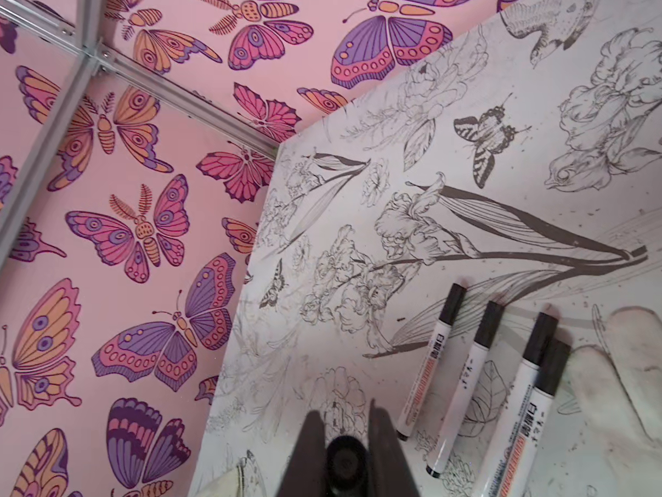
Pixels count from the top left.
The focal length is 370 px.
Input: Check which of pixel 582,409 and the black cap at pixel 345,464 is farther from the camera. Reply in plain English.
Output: Pixel 582,409 is further away.
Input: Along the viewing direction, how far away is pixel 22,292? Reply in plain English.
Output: 0.620 meters from the camera.
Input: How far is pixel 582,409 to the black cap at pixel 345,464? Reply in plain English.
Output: Around 0.231 meters, point to point.
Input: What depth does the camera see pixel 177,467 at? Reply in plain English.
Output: 0.744 meters or so.
